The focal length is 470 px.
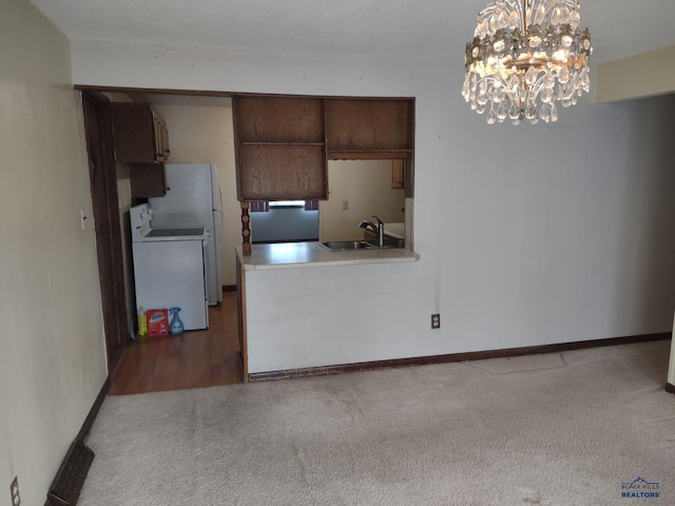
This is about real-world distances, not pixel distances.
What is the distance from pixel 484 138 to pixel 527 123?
358 mm

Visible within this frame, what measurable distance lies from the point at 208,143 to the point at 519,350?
13.4ft

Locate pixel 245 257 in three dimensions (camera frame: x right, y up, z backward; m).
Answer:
(-0.65, -0.03, -3.31)

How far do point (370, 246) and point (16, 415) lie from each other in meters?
2.73

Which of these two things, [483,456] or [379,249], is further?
[379,249]

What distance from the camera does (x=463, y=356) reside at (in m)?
3.63

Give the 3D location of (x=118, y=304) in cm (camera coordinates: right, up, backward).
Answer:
(-184, -43, -395)

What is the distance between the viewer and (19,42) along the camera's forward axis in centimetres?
198

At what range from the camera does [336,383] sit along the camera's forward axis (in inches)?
128

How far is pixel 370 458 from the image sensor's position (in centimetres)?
238

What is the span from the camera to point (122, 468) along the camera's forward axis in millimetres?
2305

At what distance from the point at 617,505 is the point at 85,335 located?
9.32 ft

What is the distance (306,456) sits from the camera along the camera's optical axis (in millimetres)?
2396

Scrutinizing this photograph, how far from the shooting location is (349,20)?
245 cm

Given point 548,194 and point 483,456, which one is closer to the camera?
point 483,456

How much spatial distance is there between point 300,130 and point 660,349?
3.39m

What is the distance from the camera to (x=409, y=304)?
3.48m

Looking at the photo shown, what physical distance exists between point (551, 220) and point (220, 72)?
8.67 feet

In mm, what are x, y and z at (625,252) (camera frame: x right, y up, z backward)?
(2366, 4, -3846)

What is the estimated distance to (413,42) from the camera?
9.43 feet

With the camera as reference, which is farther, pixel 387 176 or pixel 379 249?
pixel 387 176

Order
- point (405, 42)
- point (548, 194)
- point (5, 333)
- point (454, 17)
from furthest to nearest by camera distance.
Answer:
point (548, 194) > point (405, 42) > point (454, 17) > point (5, 333)

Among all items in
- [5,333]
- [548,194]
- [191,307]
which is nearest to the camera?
[5,333]
